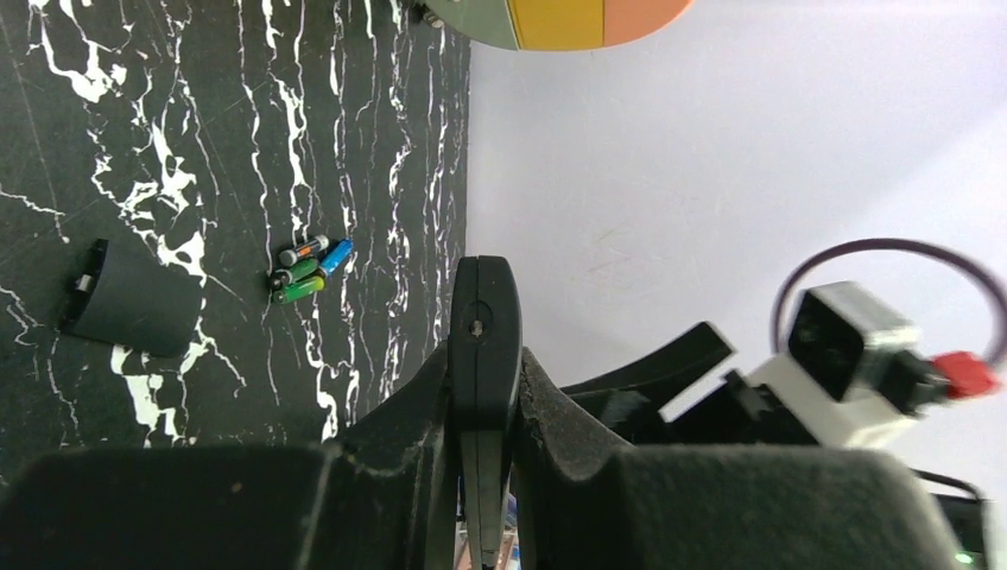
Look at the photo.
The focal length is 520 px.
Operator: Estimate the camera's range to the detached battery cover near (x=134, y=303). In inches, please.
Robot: The camera is 8.4 in from the detached battery cover near (x=134, y=303).
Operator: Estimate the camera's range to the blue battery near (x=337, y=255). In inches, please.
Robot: The camera is 14.5 in from the blue battery near (x=337, y=255).
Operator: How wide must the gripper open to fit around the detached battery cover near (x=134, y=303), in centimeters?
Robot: Maybe 3.9 cm.
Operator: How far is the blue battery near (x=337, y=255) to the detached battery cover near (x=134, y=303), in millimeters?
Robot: I'd say 163 mm.
